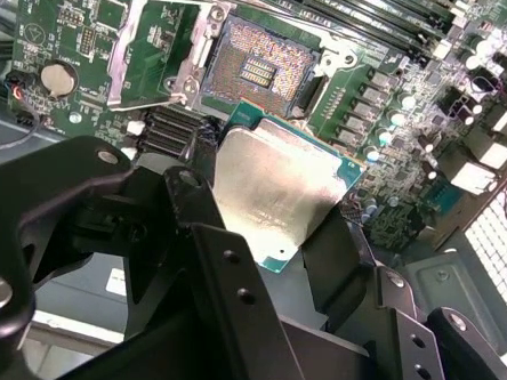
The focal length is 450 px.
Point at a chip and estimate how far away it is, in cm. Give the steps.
Position in the image: (274, 196)
Endpoints: (215, 157), (321, 221)
Apparent size = sqrt((321 - 215)^2 + (221 - 157)^2) = 124 px
Actual size: about 4.1 cm
Distance from the camera = focal length * actual size / apparent size = 450 * 4.1 / 124 = 14.9 cm
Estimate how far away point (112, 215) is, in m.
0.10
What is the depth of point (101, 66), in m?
0.28
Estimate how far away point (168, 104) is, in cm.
29.0
